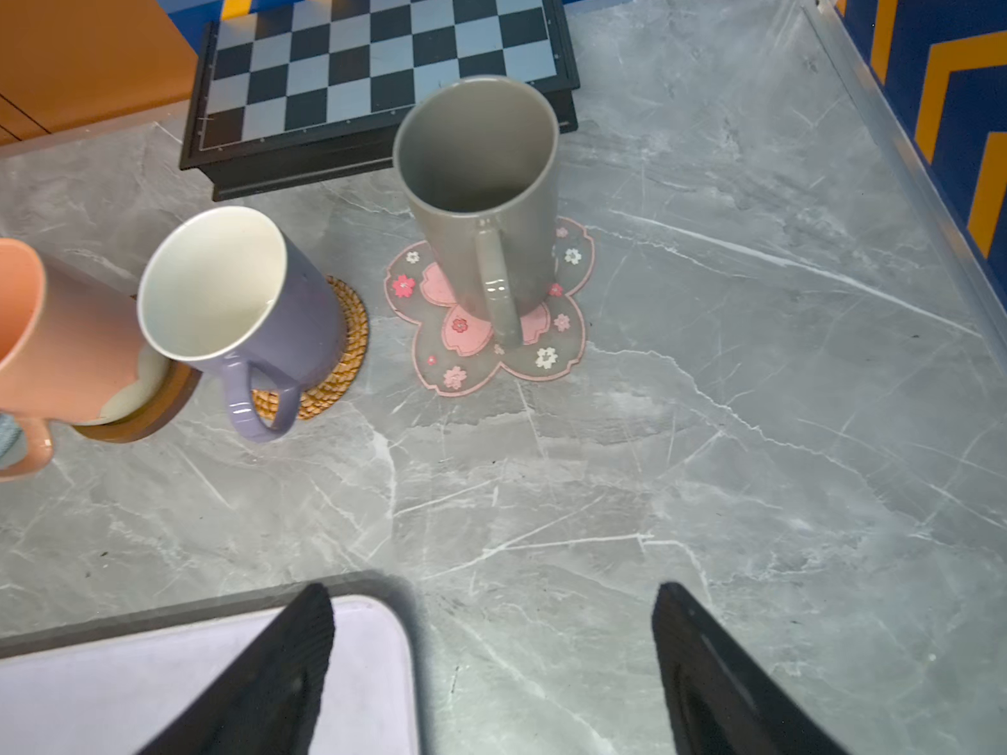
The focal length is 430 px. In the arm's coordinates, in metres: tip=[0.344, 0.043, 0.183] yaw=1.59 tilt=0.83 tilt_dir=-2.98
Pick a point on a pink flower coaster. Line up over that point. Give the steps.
Pink flower coaster: at (530, 359)
Going straight down, the gripper lands at: (531, 555)
Gap right in the image ~ 0.003 m
Gap up in the image ~ 0.114 m
Image right, in the arm's axes = (cos(yaw), sin(yaw)) = (cos(1.59), sin(1.59)) = (-0.019, 1.000)
Image up, in the arm's axes = (-sin(yaw), cos(yaw)) = (-1.000, -0.019)
Move = gap right * image right + gap up * image up = 0.003 * (-0.019, 1.000) + 0.114 * (-1.000, -0.019) = (-0.114, 0.001) m
New position = tip + move = (0.344, 0.043) + (-0.114, 0.001) = (0.230, 0.044) m
Distance to move = sqrt((-0.114)**2 + 0.001**2) = 0.114 m
Lined up already (within 0.02 m)? 0.114 >= 0.02, so no
